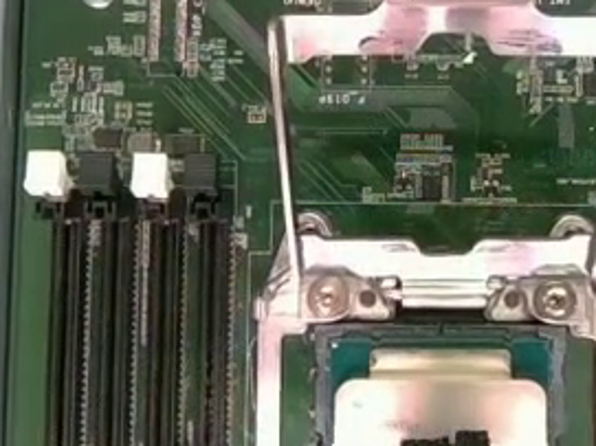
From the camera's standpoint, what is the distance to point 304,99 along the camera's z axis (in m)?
0.19

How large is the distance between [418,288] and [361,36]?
6.1 centimetres

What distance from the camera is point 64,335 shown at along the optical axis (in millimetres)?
190

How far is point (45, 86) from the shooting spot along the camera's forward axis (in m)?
0.19

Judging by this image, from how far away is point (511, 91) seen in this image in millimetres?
181

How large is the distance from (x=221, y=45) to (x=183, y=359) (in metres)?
0.07

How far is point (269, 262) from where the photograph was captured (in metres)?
0.19

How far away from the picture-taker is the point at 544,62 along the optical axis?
0.17 meters

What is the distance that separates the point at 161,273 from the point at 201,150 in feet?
0.09

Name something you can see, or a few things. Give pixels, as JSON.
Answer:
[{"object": "cpu cover", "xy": [458, 29]}]

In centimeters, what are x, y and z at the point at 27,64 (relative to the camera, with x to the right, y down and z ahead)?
(-5.8, -3.4, 19.2)

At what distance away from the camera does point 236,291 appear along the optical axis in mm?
188

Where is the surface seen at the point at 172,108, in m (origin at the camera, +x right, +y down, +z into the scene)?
(-0.026, -0.025, 0.189)

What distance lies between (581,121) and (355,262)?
0.186 ft

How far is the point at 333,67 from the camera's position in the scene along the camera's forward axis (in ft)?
0.60
